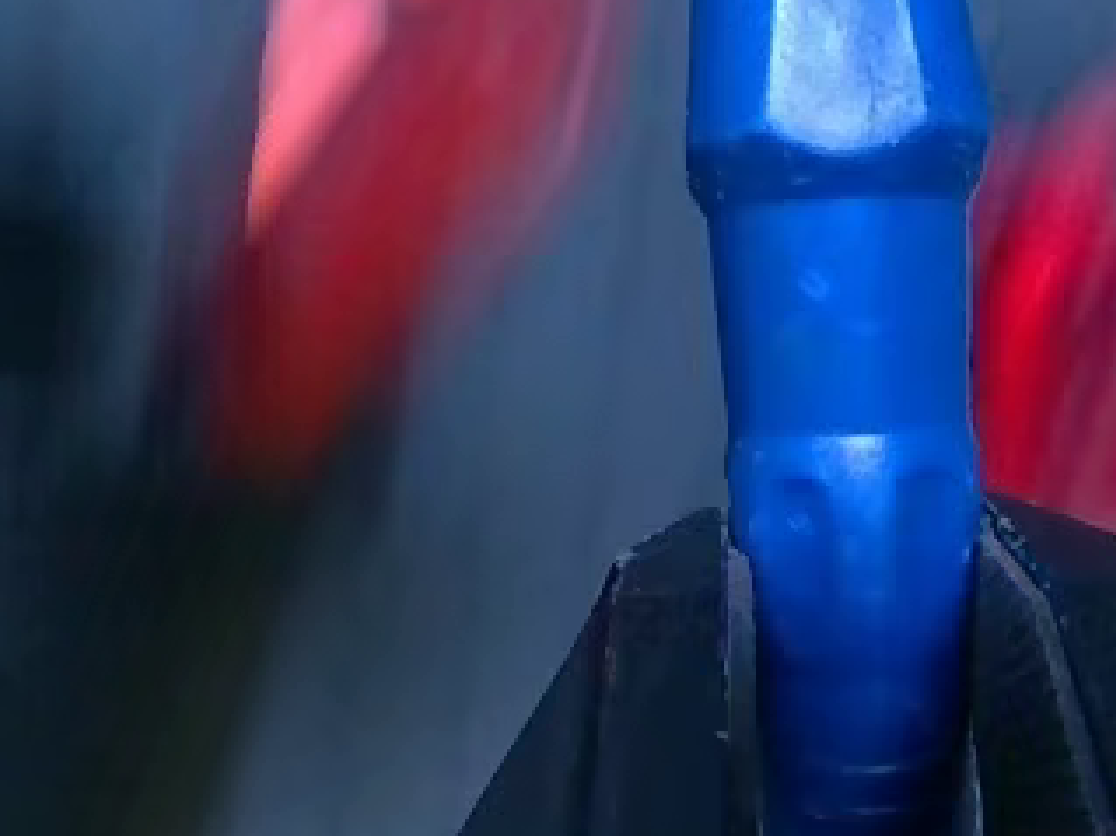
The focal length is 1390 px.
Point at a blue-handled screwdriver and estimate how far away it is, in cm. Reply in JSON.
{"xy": [827, 358], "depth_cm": 9.3}
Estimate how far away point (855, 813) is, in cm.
9.4
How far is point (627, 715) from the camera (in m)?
0.073
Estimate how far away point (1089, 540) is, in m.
0.088
